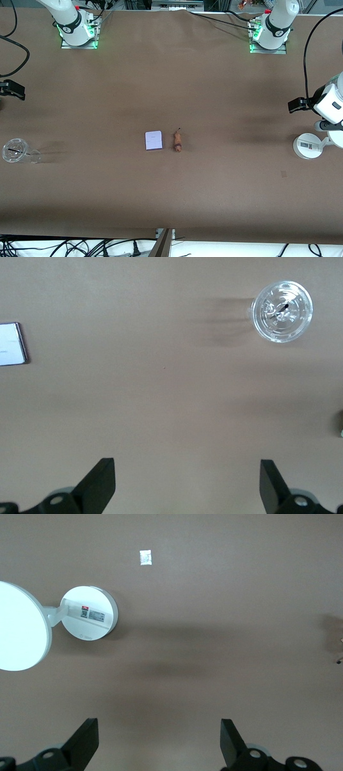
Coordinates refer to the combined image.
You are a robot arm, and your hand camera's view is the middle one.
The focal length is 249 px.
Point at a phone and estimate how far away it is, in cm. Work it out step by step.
Position in the image: (13, 344)
Opposite edges: (14, 322), (14, 364)
Size in pixels = 364 - 322 = 42 px
Actual size ≈ 8.8 cm
Distance from the camera = focal length · actual size / size in pixels = 249 · 8.8 / 42 = 52.2 cm
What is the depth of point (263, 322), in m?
0.403
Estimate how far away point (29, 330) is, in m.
0.520
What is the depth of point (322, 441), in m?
0.623
